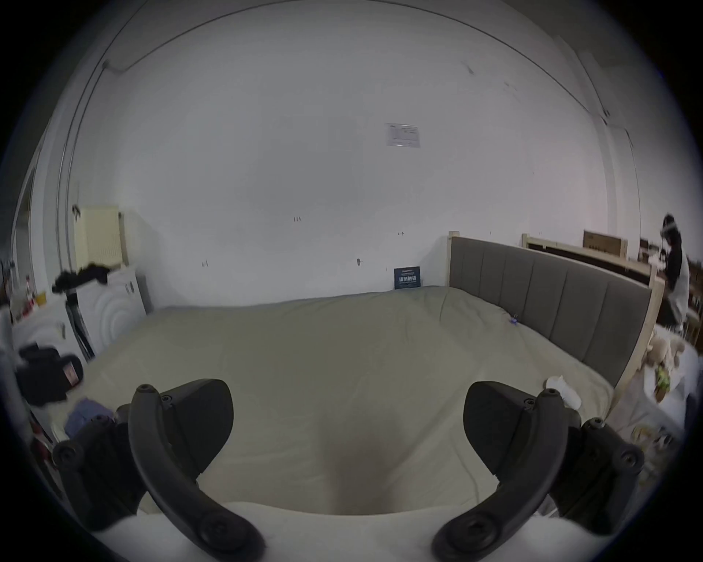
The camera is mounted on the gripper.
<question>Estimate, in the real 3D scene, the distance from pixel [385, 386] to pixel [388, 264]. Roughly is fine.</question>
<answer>88 centimetres</answer>
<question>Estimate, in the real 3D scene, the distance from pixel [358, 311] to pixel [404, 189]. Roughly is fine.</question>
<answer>78 centimetres</answer>
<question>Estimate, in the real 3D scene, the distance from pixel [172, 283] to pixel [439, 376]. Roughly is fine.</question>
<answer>164 centimetres</answer>
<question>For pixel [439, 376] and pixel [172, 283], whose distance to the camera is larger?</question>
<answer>Pixel [172, 283]</answer>
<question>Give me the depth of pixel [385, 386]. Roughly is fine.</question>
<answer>50 centimetres</answer>
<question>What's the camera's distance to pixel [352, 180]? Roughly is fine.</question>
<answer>112 centimetres</answer>
